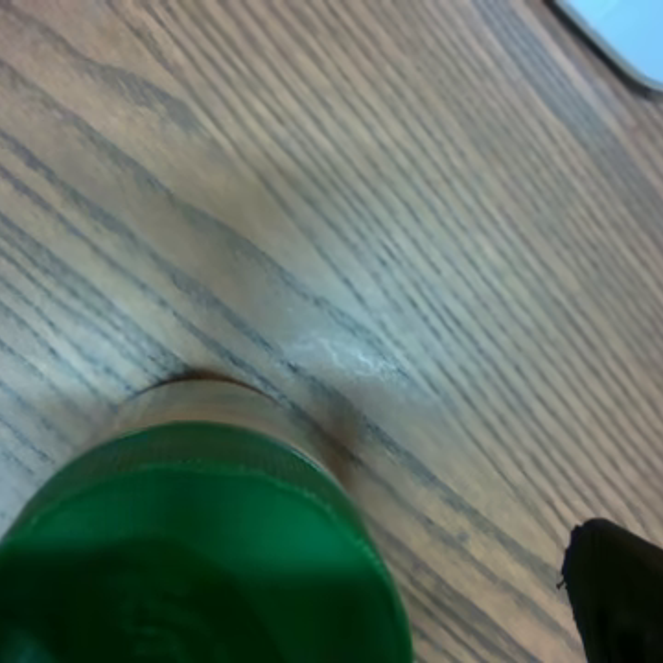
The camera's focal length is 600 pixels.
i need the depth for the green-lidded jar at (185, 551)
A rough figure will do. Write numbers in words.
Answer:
seven centimetres
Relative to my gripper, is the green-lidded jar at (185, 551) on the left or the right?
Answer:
left
